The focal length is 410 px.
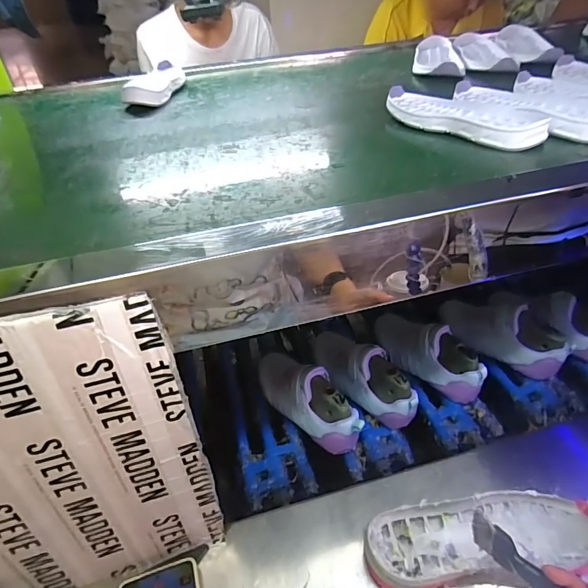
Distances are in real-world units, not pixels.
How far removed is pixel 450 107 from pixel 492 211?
1.584 ft

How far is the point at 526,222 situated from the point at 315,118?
2.031ft

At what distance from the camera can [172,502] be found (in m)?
0.41

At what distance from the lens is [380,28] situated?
4.667ft

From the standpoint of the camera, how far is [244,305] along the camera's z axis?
0.84 meters

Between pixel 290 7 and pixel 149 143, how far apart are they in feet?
5.27

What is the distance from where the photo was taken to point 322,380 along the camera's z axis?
582 mm

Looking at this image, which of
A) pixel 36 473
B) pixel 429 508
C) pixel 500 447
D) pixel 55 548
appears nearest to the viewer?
pixel 36 473

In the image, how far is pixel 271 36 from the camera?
4.491ft

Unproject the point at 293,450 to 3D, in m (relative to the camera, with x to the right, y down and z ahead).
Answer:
(-0.001, 0.227, 0.590)

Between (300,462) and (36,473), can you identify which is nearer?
(36,473)

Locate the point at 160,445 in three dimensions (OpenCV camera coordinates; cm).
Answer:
(-12.1, 13.7, 36.8)

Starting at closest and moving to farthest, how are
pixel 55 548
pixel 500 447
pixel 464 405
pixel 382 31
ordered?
pixel 55 548 → pixel 500 447 → pixel 464 405 → pixel 382 31

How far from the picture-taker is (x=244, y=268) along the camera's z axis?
0.82 m

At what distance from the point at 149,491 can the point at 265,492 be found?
19.7cm

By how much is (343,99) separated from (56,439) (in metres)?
0.57

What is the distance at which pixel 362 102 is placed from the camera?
602mm

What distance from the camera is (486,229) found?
0.97 m

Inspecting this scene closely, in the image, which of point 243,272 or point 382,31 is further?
point 382,31

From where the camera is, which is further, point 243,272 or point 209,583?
point 243,272

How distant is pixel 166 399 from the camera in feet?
1.13

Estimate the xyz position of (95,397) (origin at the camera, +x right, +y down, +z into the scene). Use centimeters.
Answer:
(-15.8, 8.3, 32.6)

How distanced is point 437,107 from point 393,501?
20.04 inches
